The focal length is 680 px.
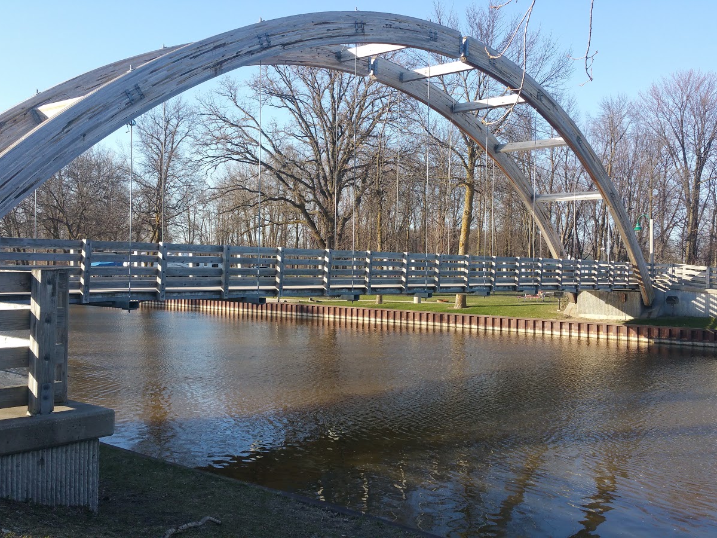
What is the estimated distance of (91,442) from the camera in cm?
542

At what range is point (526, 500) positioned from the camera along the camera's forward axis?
9528 mm

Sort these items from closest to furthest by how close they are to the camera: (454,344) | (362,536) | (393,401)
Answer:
(362,536)
(393,401)
(454,344)

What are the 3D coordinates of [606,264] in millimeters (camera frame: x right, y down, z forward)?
(10904, -196, 29601)

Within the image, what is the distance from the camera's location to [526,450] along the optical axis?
1223 cm

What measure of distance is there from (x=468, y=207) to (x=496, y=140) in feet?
30.6

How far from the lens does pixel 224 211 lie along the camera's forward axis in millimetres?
27889

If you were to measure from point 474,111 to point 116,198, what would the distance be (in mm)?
18459

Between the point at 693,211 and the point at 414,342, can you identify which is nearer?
the point at 414,342

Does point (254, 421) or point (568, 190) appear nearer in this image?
point (254, 421)

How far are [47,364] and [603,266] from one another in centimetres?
2754

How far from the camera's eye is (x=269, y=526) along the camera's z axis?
6.76m

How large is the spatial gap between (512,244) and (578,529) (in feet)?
137

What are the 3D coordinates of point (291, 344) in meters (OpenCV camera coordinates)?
(-2.70, 3.04, 27.19)

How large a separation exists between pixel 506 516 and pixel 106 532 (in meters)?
5.53

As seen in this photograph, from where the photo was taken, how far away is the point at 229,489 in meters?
8.07

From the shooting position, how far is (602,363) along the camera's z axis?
2331 cm

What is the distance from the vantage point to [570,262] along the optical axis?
1057 inches

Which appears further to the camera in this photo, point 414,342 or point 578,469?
point 414,342

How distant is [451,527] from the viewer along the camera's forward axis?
8405 millimetres

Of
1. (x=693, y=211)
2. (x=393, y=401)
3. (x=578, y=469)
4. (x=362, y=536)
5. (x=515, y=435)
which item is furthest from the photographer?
(x=693, y=211)

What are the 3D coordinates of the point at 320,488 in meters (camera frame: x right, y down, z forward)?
(-0.55, 3.18, 9.79)

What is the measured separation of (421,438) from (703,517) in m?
5.22
